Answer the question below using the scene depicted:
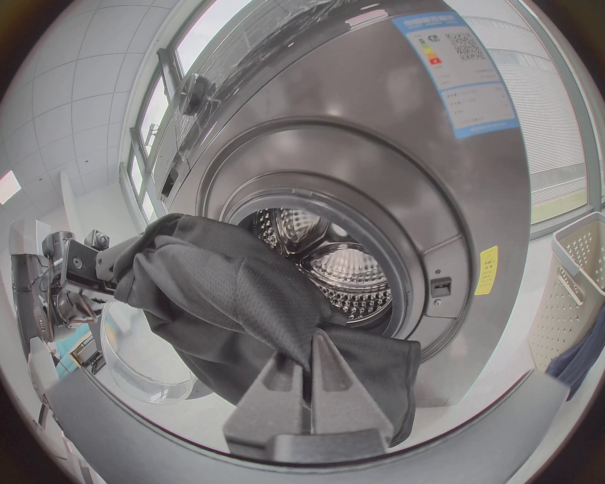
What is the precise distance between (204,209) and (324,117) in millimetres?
245

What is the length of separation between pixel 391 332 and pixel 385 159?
0.21 m

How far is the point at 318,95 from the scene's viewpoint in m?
0.11

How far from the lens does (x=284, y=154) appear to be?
156 millimetres

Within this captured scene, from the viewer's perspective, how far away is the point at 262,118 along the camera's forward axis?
5.44 inches

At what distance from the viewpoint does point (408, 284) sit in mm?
154

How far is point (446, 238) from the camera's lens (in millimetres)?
117

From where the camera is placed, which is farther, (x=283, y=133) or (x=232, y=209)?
(x=232, y=209)

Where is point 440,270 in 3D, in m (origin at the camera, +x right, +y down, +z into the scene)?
(0.136, 0.028, 0.131)

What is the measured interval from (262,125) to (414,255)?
202mm

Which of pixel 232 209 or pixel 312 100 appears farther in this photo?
pixel 232 209

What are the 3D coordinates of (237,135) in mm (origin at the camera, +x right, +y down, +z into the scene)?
(-75, -123, 159)

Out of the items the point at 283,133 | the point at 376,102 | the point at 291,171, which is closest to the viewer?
the point at 376,102

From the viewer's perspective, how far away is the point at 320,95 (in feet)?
0.35

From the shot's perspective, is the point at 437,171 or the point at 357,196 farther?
the point at 357,196

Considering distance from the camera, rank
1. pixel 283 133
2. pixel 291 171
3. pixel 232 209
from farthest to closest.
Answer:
pixel 232 209 > pixel 291 171 > pixel 283 133

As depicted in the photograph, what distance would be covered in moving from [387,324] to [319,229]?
346 millimetres

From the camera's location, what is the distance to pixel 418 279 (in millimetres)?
148

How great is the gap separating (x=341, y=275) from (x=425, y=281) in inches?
15.96

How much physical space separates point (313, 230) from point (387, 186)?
15.98 inches

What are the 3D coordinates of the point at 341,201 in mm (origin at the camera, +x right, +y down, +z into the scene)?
(37, -38, 152)

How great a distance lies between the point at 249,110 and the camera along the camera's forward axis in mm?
138

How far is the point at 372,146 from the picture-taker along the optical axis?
114 mm
